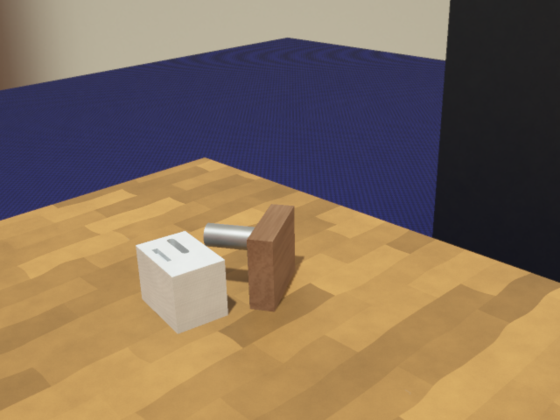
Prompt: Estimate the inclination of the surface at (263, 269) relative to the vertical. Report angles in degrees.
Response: roughly 0°

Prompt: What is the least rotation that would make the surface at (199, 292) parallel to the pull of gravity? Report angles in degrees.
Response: roughly 0°

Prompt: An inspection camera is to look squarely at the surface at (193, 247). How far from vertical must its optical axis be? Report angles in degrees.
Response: roughly 1°

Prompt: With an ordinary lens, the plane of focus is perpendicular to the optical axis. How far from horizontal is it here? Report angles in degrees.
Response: roughly 67°

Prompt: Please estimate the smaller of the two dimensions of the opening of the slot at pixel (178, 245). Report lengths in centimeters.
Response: roughly 0.7 cm

